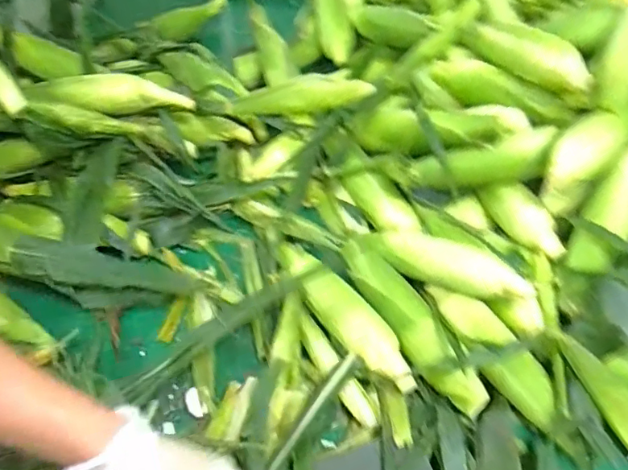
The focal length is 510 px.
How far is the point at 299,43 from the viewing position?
889 millimetres

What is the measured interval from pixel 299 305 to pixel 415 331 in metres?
0.13

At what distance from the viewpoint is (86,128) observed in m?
0.67

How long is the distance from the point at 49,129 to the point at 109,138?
0.240 ft

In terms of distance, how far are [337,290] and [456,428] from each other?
0.18 meters

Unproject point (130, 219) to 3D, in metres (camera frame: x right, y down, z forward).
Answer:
(-0.247, -0.021, 0.693)

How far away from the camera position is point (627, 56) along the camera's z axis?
617 millimetres

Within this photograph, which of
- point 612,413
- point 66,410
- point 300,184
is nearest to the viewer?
point 66,410

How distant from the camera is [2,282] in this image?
61.6 cm

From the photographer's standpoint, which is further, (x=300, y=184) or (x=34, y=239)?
(x=300, y=184)

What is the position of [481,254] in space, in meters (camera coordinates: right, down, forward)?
(0.189, 0.022, 0.580)

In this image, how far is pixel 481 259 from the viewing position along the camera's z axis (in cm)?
57.9

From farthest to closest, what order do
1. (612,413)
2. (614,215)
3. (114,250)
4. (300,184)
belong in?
(300,184) > (114,250) > (614,215) > (612,413)

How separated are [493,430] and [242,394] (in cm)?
25.8

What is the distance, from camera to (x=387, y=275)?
23.84 inches

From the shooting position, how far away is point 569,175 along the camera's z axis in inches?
22.88

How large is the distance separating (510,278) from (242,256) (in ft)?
1.08

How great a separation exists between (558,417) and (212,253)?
1.458ft

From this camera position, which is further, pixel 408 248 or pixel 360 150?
pixel 360 150

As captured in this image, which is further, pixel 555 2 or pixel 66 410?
pixel 555 2

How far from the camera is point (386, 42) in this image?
2.689ft

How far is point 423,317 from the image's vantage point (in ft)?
1.86

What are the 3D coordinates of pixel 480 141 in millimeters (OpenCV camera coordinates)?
(206, -116, 635)
